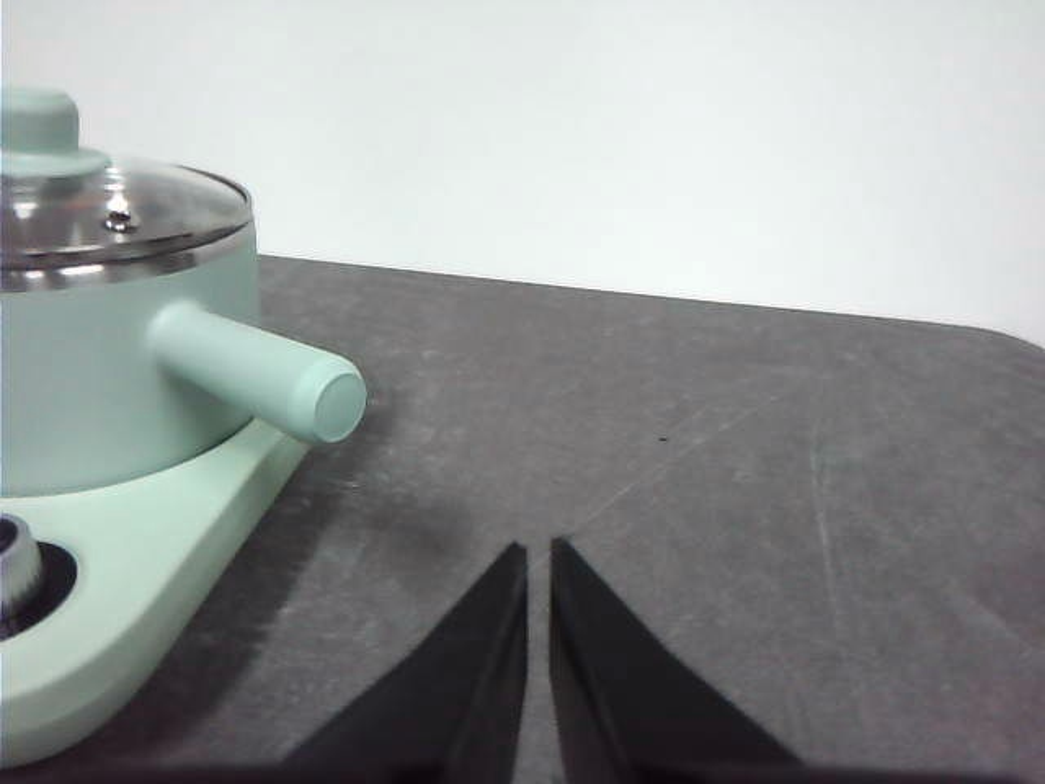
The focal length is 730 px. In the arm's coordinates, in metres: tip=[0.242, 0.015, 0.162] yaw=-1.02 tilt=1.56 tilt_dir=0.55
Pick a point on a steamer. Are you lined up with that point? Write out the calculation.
Steamer: at (98, 376)
Where the gripper would land if lowered vertically: below the image
Error right in the image ≈ -0.158 m
Error up in the image ≈ 0.148 m
Image right, in the arm's axes = (cos(yaw), sin(yaw)) = (cos(-1.02), sin(-1.02)) = (0.523, -0.852)
Image up, in the arm's axes = (-sin(yaw), cos(yaw)) = (0.852, 0.523)
Move = error right × image right + error up × image up = -0.158 × (0.523, -0.852) + 0.148 × (0.852, 0.523) = (0.043, 0.212) m
New position = tip + move = (0.242, 0.015) + (0.043, 0.212) = (0.285, 0.227) m
Length of the move = √(0.043² + 0.212²) = 0.216 m
Lined up (within 0.02 m)? 0.216 ≥ 0.02, so no
